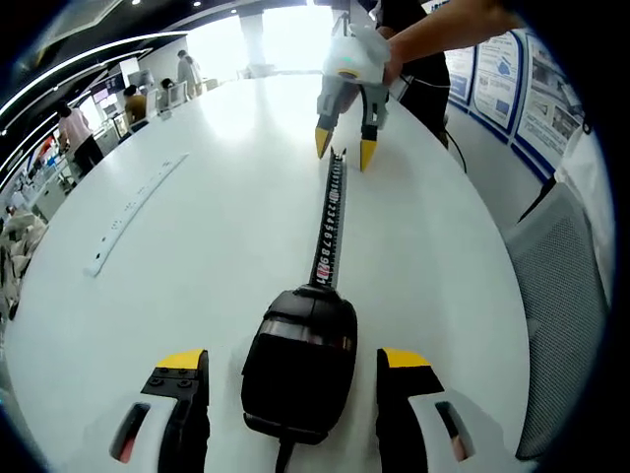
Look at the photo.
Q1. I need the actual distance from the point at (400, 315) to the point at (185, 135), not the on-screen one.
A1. A straight line from the point at (400, 315) to the point at (185, 135) would be 612 millimeters long.

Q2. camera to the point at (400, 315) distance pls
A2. The camera sees the point at (400, 315) at a depth of 158 millimeters.

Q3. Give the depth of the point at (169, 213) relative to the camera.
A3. From the viewpoint of this photo, the point at (169, 213) is 244 millimeters away.

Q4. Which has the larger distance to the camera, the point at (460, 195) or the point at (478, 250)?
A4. Given the point at (460, 195) and the point at (478, 250), the farther one from the lens is the point at (460, 195).

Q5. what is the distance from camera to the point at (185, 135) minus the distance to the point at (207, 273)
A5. The depth offset of the point at (185, 135) relative to the point at (207, 273) is 252 millimeters.

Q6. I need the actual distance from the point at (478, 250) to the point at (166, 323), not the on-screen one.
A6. As the crow flies, the point at (478, 250) to the point at (166, 323) is 360 millimeters.

